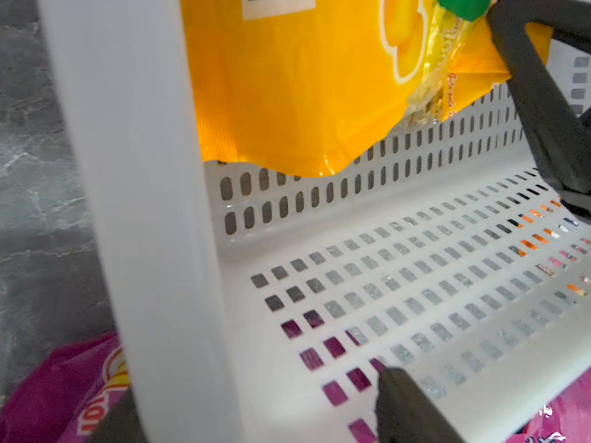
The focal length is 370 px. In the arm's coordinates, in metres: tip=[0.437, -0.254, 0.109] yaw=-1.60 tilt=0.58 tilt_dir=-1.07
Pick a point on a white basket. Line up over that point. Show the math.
White basket: at (312, 233)
Spot straight below the gripper: (172, 261)
Error right in the picture ~ 0.066 m
Error up in the picture ~ 0.007 m
Picture right, in the arm's axes = (cos(yaw), sin(yaw)) = (cos(-1.60), sin(-1.60)) = (-0.029, -1.000)
Picture up, in the arm's axes = (-sin(yaw), cos(yaw)) = (1.000, -0.029)
Move = error right * picture right + error up * picture up = 0.066 * (-0.029, -1.000) + 0.007 * (1.000, -0.029) = (0.005, -0.066) m
New position = tip + move = (0.437, -0.254) + (0.005, -0.066) = (0.442, -0.320) m
Length of the move = sqrt(0.005**2 + (-0.066)**2) = 0.066 m
Lined up to begin with (within 0.02 m)? 0.066 >= 0.02, so no
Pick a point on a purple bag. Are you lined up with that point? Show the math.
Purple bag: at (57, 408)
Spot straight below the gripper: (172, 261)
Error right in the picture ~ -0.049 m
Error up in the picture ~ -0.031 m
Picture right, in the arm's axes = (cos(yaw), sin(yaw)) = (cos(-1.60), sin(-1.60)) = (-0.029, -1.000)
Picture up, in the arm's axes = (-sin(yaw), cos(yaw)) = (1.000, -0.029)
Move = error right * picture right + error up * picture up = -0.049 * (-0.029, -1.000) + (-0.031) * (1.000, -0.029) = (-0.030, 0.050) m
New position = tip + move = (0.437, -0.254) + (-0.030, 0.050) = (0.407, -0.204) m
Length of the move = sqrt((-0.030)**2 + 0.050**2) = 0.058 m
Lined up (within 0.02 m)? 0.058 >= 0.02, so no
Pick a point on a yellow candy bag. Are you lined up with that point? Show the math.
Yellow candy bag: at (323, 39)
Spot straight below the gripper: (172, 261)
Error right in the picture ~ 0.020 m
Error up in the picture ~ 0.081 m
Picture right, in the arm's axes = (cos(yaw), sin(yaw)) = (cos(-1.60), sin(-1.60)) = (-0.029, -1.000)
Picture up, in the arm's axes = (-sin(yaw), cos(yaw)) = (1.000, -0.029)
Move = error right * picture right + error up * picture up = 0.020 * (-0.029, -1.000) + 0.081 * (1.000, -0.029) = (0.080, -0.022) m
New position = tip + move = (0.437, -0.254) + (0.080, -0.022) = (0.517, -0.276) m
Length of the move = sqrt(0.080**2 + (-0.022)**2) = 0.083 m
Lined up (within 0.02 m)? 0.083 >= 0.02, so no
